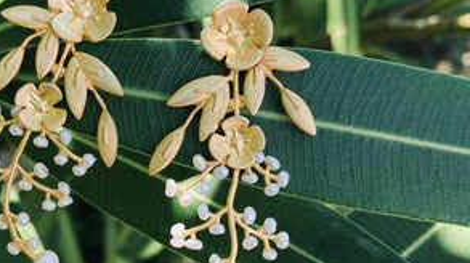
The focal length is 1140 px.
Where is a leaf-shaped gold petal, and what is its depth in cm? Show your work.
Position in the image: (76, 89)
Edge pixels: (72, 58), (79, 117)
Size in pixels = sqrt((79 - 72)^2 + (117 - 58)^2) = 59 px
Actual size ≈ 1.1 cm
Depth = focal length * actual size / size in pixels = 1140 * 1.1 / 59 = 21.3 cm
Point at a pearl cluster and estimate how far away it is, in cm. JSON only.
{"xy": [21, 182], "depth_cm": 21.9}
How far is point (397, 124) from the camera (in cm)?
20.7
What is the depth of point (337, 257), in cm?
22.4
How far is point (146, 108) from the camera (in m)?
0.215
